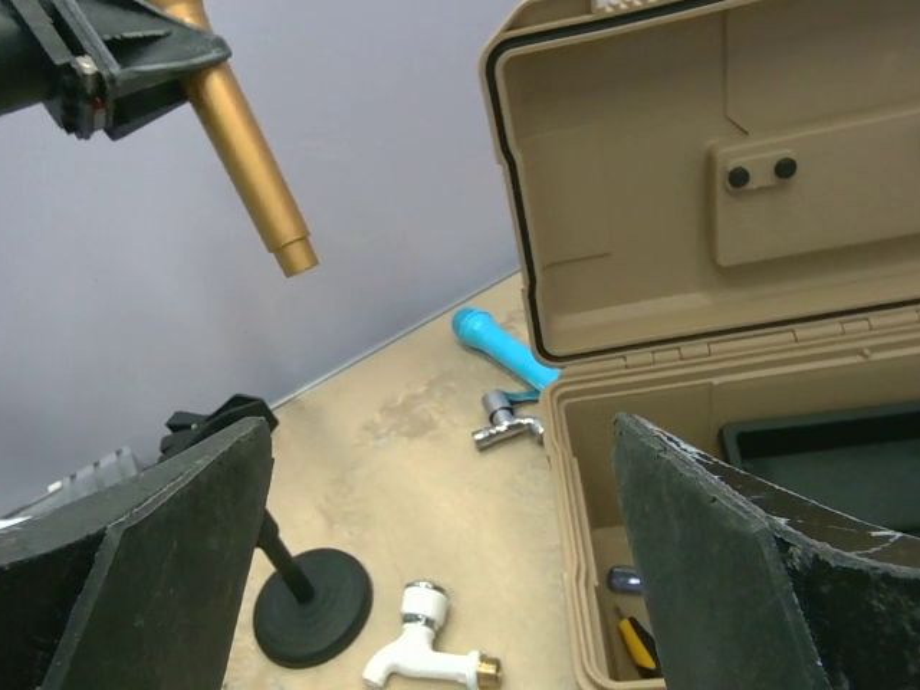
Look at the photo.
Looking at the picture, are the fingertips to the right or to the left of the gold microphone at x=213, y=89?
right

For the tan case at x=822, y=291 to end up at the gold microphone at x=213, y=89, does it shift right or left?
left

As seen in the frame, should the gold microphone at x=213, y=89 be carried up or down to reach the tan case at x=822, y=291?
down

